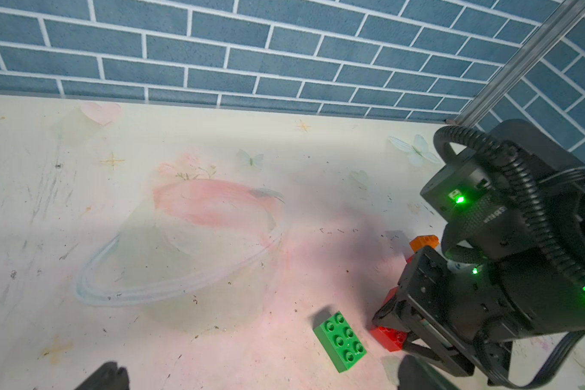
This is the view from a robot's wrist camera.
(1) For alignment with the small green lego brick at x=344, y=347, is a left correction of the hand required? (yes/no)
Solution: no
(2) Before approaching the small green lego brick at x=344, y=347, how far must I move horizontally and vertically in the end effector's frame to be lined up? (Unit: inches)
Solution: right by 3.4 inches, down by 6.9 inches
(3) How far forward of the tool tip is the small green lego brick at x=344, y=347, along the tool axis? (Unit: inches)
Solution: about 5.6 inches
